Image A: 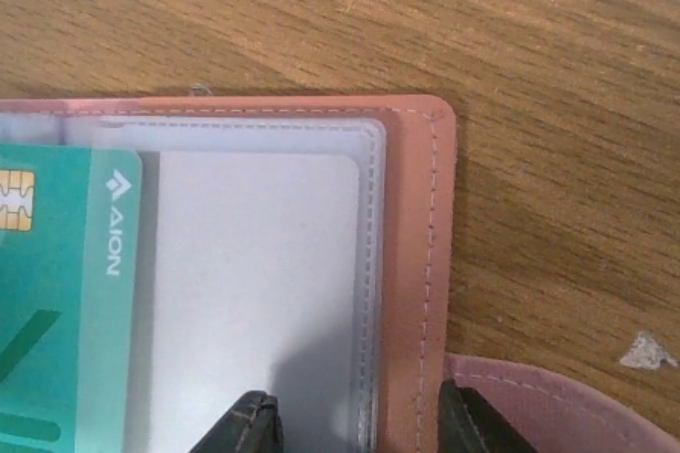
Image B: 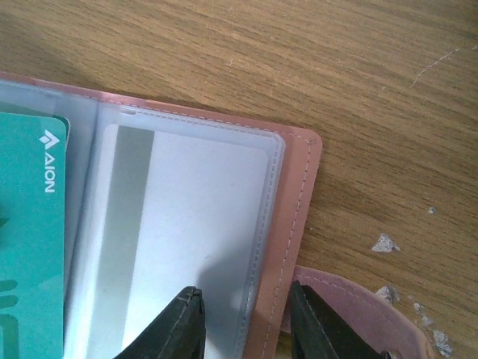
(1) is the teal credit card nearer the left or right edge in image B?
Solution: left
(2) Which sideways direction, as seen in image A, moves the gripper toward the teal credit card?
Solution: left
